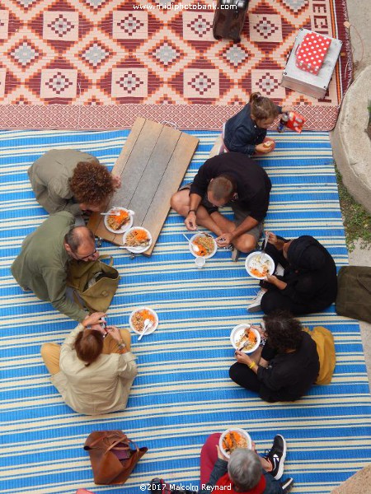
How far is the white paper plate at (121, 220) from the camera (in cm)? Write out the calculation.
Opposite edges: (104, 220), (133, 220)
Actual size ≈ 30.2 cm
Apparent size = 133 - 104 = 29 px
Focal length ≈ 510 px
Depth = focal length × actual size / apparent size = 510 × 30.2 / 29 = 531.1 cm
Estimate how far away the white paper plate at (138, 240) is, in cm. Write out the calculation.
Opposite edges: (122, 240), (152, 240)
Actual size ≈ 30.3 cm
Apparent size = 152 - 122 = 30 px
Depth = focal length × actual size / apparent size = 510 × 30.3 / 30 = 515.1 cm
